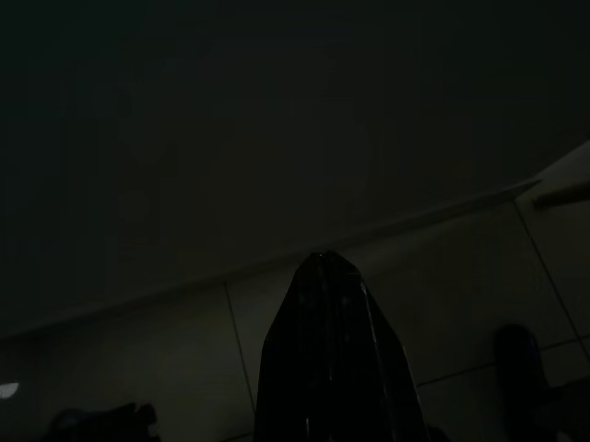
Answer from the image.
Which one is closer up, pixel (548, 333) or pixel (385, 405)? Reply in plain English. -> Pixel (385, 405), I think.
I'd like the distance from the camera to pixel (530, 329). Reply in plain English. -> About 68 cm.
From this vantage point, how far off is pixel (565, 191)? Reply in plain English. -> That's 68 cm.
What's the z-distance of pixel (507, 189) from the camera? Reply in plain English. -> I'd estimate 67 cm.
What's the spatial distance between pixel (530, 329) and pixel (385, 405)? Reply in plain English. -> Around 76 cm, point to point.
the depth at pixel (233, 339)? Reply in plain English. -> Its depth is about 72 cm.
